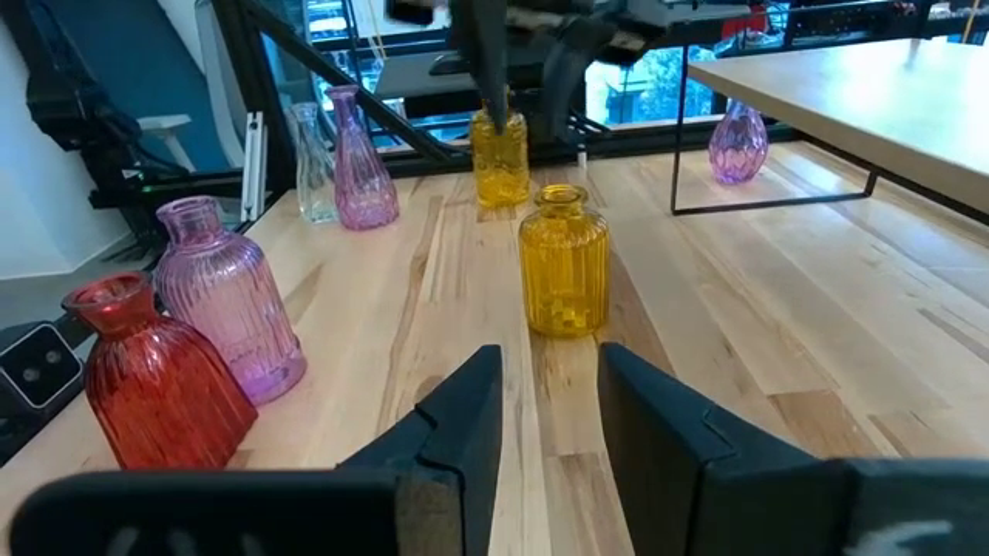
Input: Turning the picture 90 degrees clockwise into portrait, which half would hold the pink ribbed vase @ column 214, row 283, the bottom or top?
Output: top
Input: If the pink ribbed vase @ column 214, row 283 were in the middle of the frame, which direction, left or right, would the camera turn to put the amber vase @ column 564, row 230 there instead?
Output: right
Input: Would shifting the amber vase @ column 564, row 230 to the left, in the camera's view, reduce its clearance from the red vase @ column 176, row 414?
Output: yes
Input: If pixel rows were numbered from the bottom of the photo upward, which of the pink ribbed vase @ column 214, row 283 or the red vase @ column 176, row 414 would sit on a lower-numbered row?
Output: the red vase
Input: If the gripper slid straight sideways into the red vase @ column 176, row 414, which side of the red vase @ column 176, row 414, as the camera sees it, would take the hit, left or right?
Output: right
